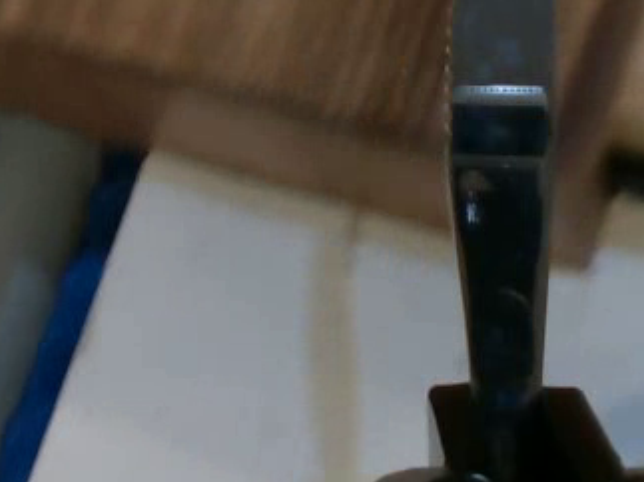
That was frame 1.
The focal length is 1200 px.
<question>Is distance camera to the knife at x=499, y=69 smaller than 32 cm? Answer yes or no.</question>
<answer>yes</answer>
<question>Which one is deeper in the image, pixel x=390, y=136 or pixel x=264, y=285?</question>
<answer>pixel x=264, y=285</answer>
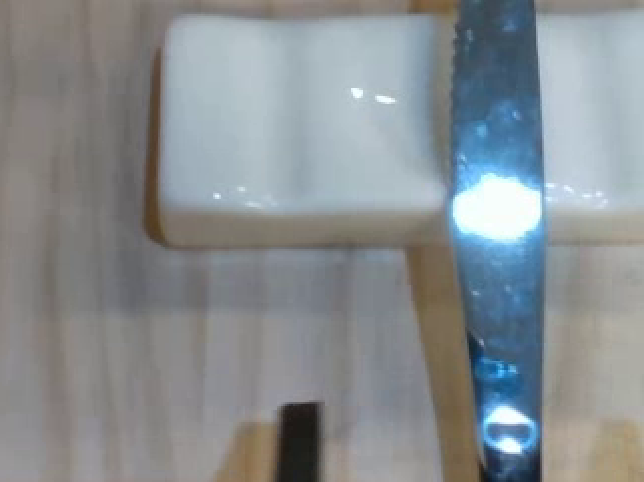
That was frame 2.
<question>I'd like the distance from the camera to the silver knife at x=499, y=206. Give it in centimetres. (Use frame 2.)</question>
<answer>22.4 cm</answer>
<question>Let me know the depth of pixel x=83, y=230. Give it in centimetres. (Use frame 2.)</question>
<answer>23.9 cm</answer>
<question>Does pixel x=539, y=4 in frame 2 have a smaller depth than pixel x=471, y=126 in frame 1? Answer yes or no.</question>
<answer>no</answer>
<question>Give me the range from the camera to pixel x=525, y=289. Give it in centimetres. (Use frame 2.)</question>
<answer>22.8 cm</answer>
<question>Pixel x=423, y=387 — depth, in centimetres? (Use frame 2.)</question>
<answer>23.5 cm</answer>
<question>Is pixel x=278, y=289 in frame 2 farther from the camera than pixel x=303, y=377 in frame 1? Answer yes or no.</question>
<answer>no</answer>
